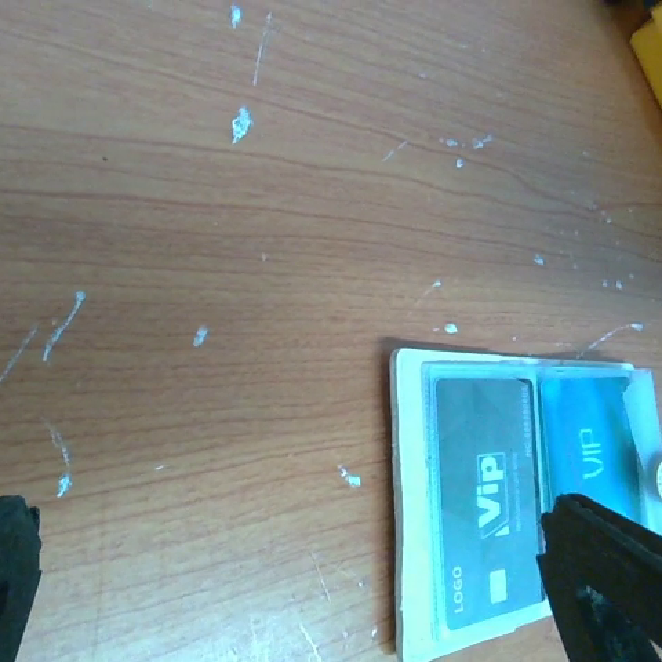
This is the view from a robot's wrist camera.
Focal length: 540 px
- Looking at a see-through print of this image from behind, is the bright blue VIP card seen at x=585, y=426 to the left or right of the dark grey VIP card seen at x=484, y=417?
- left
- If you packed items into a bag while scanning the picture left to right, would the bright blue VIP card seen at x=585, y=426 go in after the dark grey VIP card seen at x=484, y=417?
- yes
